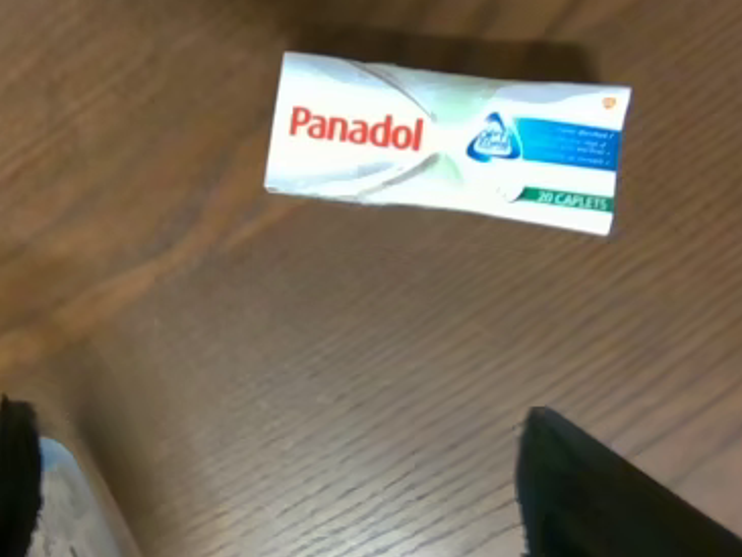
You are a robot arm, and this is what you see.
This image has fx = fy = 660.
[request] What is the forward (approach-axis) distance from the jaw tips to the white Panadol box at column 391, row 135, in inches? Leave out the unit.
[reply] 6
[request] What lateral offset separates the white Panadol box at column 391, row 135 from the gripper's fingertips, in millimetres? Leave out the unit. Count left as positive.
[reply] -38
